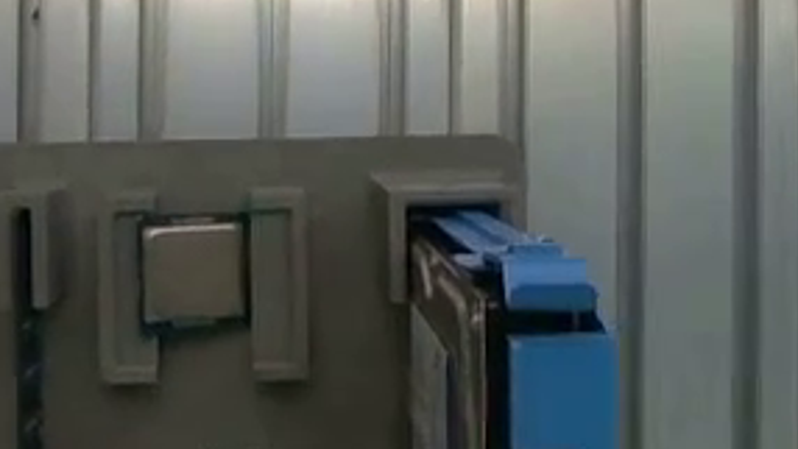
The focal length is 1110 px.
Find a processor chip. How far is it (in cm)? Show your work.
Pixel: (188, 269)
Edge pixels: (193, 218), (193, 327)
Size in pixels = 327 - 218 = 109 px
True size ≈ 3.4 cm
Depth = focal length * true size / size in pixels = 1110 * 3.4 / 109 = 34.6 cm
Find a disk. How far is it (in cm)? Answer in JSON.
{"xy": [509, 341], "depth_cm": 20.8}
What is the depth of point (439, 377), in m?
0.266
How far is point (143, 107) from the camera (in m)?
0.369
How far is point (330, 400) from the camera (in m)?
0.357
